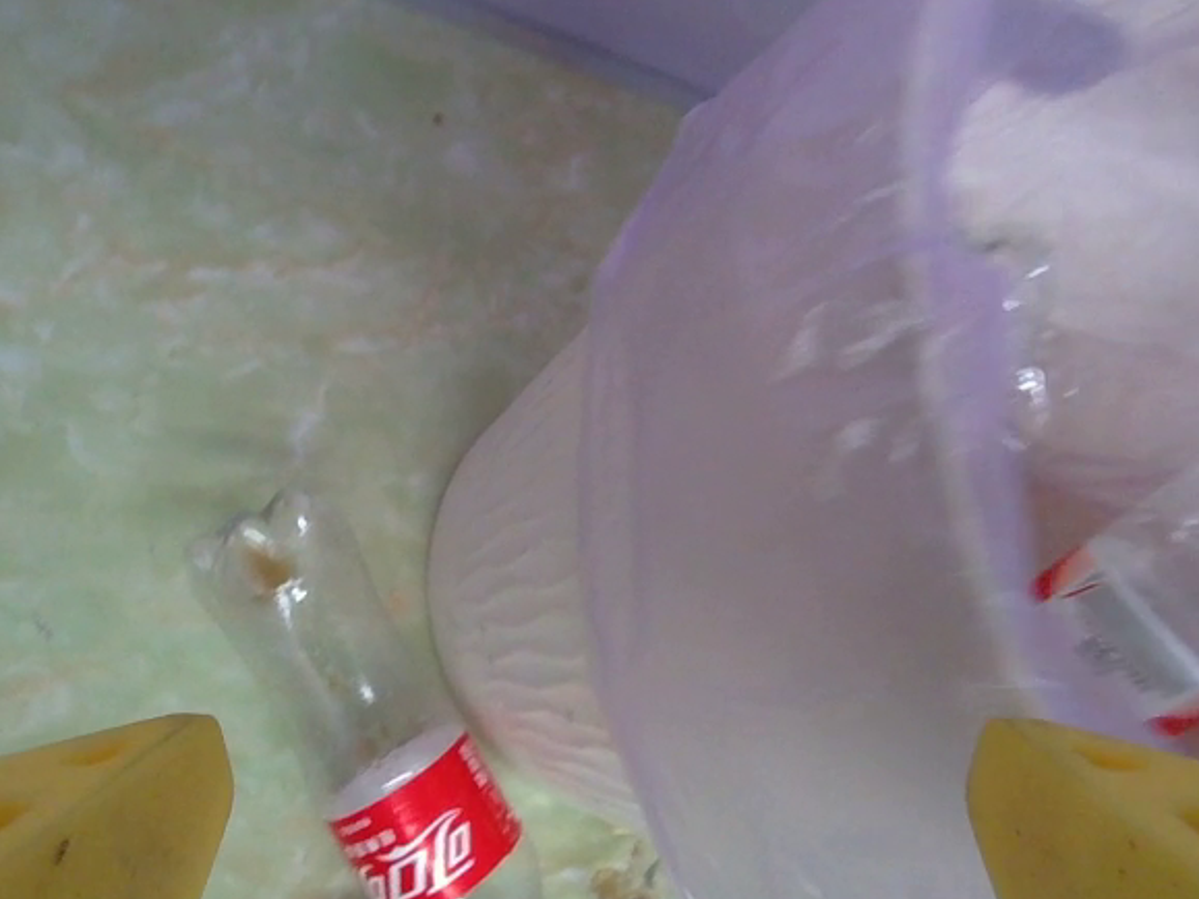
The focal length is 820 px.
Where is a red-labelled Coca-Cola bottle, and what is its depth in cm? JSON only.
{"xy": [433, 842], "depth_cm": 28.8}
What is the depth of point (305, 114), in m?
0.404
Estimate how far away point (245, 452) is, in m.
0.351
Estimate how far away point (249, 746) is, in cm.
32.4
